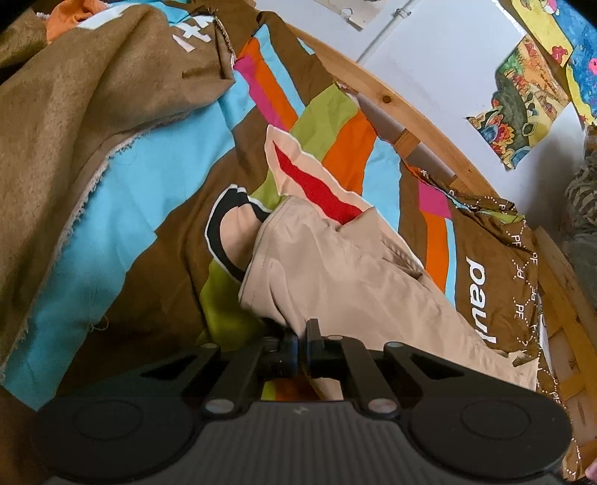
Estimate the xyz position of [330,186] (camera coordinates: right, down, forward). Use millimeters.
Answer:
(44, -108, 410)

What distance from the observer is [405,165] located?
603mm

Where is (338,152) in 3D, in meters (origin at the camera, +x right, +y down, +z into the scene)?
(0.065, -0.184, 0.459)

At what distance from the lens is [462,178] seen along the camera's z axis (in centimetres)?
62.8

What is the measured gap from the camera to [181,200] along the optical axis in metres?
0.197

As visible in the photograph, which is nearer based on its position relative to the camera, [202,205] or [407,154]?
[202,205]

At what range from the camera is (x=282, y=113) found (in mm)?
356

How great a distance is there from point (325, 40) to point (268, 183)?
495 mm

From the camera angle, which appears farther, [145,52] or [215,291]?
[215,291]

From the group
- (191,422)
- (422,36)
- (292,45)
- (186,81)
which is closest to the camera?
(191,422)

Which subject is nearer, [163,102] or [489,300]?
[163,102]

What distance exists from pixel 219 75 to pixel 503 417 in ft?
1.094

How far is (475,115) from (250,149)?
656 mm

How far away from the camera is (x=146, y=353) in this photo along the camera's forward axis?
137 millimetres

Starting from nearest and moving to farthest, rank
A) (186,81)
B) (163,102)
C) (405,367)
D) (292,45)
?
(405,367) → (163,102) → (186,81) → (292,45)

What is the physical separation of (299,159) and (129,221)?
0.286 meters

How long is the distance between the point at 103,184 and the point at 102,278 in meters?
0.056

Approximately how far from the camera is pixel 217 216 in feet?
0.742

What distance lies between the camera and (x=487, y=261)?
21.36 inches

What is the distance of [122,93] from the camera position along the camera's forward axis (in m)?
0.116

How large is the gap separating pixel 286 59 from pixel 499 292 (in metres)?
0.631

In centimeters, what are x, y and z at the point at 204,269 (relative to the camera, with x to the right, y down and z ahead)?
(-7.1, 0.8, 19.5)

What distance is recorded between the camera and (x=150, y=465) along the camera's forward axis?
3.5 cm
